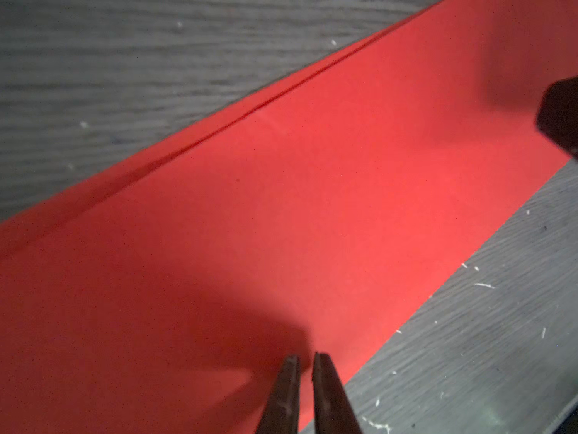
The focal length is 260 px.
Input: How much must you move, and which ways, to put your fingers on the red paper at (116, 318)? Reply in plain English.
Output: Looks like 4.8 cm left, 3.8 cm up and 1.3 cm back.
